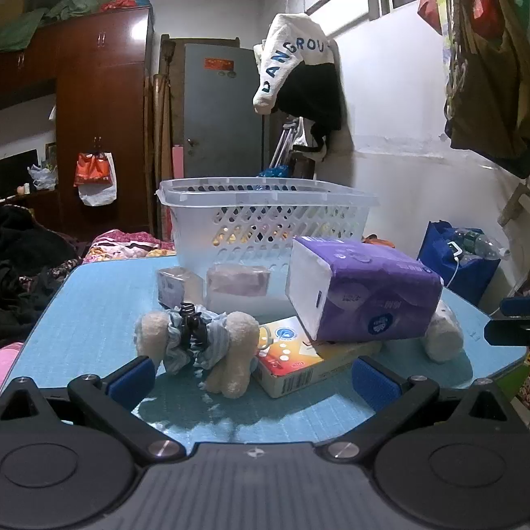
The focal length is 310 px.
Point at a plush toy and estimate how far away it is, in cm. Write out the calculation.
Pixel: (176, 337)
Opposite edges: (135, 328), (251, 359)
Span in the image = √((251 − 135)² + (359 − 328)²) = 120 px
Physical span ≈ 8.6 cm
Depth = focal length × physical span ÷ span in the image = 310 × 8.6 ÷ 120 = 22.2 cm
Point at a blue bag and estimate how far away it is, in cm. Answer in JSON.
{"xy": [473, 277], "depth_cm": 65.1}
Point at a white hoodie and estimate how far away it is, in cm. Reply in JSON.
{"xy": [297, 39], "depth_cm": 110.6}
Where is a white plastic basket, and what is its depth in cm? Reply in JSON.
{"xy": [226, 219], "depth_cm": 32.3}
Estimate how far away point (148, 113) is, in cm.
211.8
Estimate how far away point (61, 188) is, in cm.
205.3
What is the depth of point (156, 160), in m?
2.411
